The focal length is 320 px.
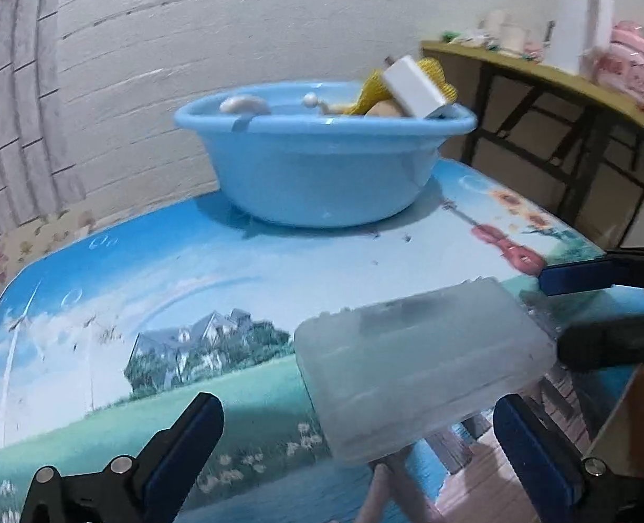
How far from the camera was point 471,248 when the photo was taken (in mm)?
237

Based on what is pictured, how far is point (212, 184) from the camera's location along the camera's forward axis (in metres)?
0.754

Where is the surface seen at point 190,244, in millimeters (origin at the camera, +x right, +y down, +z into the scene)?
(-105, -16, 244)

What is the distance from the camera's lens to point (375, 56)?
0.705 m

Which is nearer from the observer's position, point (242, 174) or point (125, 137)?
point (242, 174)

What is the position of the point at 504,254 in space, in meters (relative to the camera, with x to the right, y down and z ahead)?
(0.147, -0.009, 0.232)

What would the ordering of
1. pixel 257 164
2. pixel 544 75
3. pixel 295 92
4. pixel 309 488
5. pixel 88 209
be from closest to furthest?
1. pixel 309 488
2. pixel 257 164
3. pixel 295 92
4. pixel 544 75
5. pixel 88 209

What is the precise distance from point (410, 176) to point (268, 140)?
10.7cm

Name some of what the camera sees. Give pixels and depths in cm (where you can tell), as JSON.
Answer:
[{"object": "wooden side table", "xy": [539, 77]}, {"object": "blue basin", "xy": [324, 172], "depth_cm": 19.9}, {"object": "frosted clear plastic case", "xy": [423, 355]}]

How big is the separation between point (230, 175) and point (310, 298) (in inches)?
4.34

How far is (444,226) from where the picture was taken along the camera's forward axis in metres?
0.262

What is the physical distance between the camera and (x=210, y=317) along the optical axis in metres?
0.179

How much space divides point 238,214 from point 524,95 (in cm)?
88.9

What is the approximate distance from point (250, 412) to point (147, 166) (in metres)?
0.711

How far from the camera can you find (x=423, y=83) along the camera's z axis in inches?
6.74

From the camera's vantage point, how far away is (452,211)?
28.6cm

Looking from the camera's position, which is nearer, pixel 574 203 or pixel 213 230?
pixel 213 230

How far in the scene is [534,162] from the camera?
2.182ft
